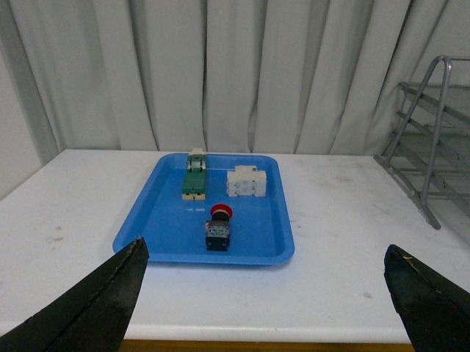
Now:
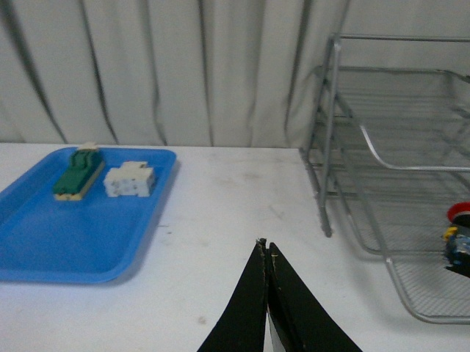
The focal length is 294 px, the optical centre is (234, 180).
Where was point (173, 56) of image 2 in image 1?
[176, 71]
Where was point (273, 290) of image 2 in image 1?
on the gripper
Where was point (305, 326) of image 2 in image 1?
on the gripper
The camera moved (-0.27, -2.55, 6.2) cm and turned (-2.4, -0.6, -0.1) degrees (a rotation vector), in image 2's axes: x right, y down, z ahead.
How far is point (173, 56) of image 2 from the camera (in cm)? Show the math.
Same point in image 1: (176, 71)
Lens distortion: small
Corrected for the turn = (176, 71) rotated by (2.4, 0.6, 0.1) degrees = (178, 57)
Parallax in x = 178 - 173 = 5 px, too small to triangulate
Depth by eye ~ 55.0 cm
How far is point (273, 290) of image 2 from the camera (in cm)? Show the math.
Same point in image 1: it moves with the camera, so can't triangulate
Depth by eye ~ 7.8 cm
